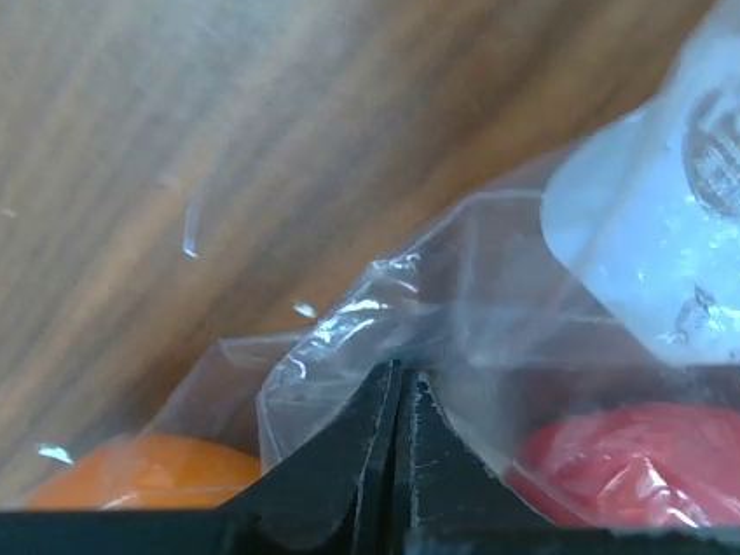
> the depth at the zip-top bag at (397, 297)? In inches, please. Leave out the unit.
5.4
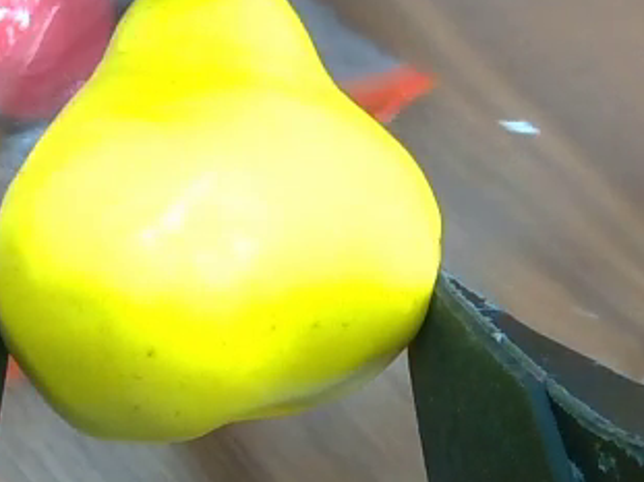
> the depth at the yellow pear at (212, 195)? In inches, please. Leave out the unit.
4.3
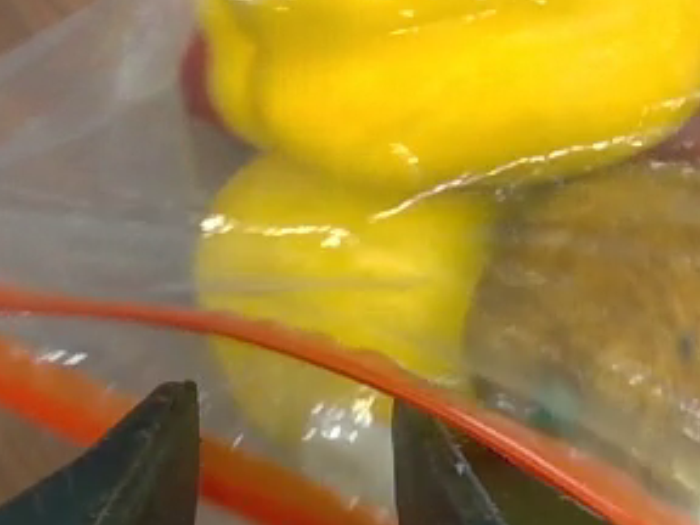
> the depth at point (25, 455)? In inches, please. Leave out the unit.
10.1
